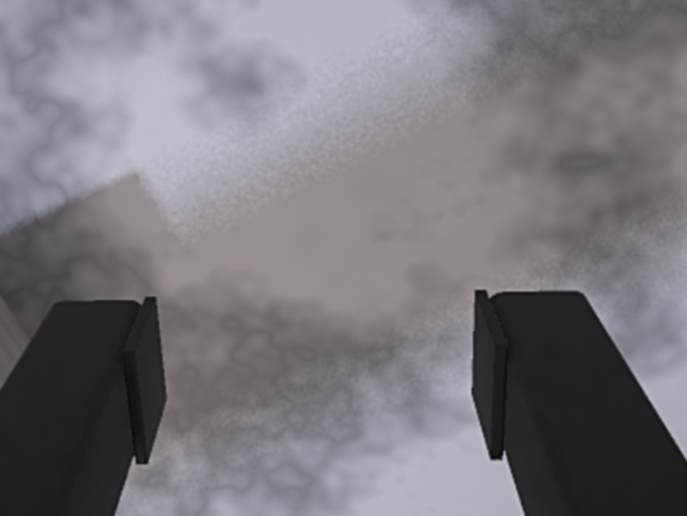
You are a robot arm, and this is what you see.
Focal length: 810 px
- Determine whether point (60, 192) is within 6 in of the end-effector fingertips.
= Yes.
